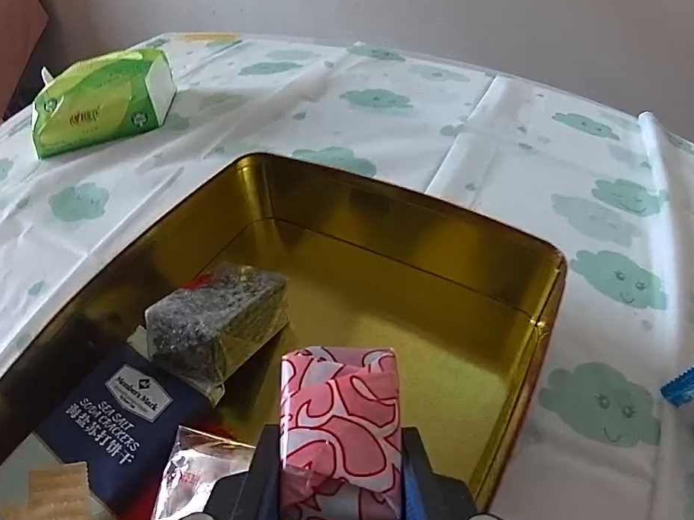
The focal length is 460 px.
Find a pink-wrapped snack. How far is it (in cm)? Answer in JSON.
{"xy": [340, 395], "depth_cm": 11.2}
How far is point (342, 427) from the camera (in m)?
0.11
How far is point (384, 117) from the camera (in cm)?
35.7
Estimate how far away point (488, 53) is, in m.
0.95
